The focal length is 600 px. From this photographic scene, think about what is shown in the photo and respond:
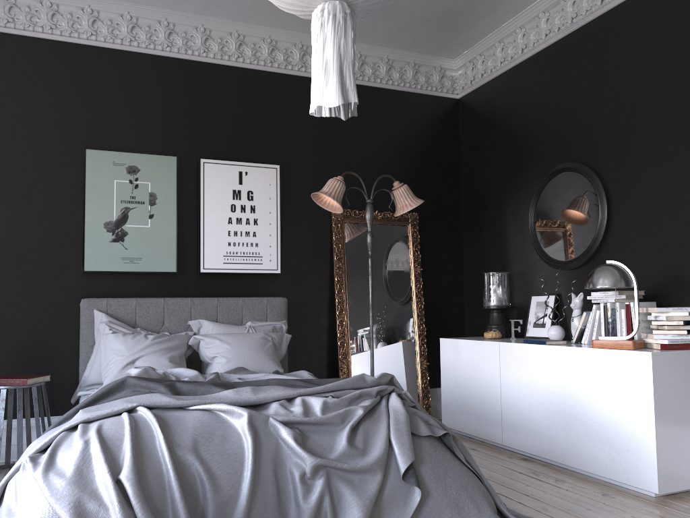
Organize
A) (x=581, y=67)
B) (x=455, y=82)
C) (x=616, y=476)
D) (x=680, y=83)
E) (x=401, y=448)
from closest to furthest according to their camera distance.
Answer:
(x=401, y=448), (x=616, y=476), (x=680, y=83), (x=581, y=67), (x=455, y=82)

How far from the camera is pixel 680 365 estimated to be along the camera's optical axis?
3695 mm

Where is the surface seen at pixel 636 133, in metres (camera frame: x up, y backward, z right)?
(1.04, -4.51, 2.20)

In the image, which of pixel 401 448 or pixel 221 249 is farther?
pixel 221 249

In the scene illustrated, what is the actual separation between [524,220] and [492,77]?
159cm

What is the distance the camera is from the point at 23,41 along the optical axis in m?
5.05

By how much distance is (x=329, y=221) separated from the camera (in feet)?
19.8

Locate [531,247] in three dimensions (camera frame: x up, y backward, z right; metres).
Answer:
(0.22, -5.57, 1.74)

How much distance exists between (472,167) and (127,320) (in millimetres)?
3841

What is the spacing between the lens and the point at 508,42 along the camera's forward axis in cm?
586

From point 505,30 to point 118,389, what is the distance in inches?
190

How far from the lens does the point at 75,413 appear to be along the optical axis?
126 inches

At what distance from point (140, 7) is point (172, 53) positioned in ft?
1.50

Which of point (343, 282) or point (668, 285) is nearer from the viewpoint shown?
point (668, 285)

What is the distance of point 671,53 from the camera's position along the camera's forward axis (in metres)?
4.25

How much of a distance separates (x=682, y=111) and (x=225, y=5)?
384cm

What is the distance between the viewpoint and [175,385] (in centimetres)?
331

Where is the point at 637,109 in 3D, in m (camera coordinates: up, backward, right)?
(1.22, -4.51, 2.21)

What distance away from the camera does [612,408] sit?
152 inches

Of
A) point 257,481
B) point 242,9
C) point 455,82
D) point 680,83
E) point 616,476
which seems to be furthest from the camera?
point 455,82

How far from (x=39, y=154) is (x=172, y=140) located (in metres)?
1.11

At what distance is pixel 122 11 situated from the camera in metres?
5.29

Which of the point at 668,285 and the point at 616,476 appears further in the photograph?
the point at 668,285
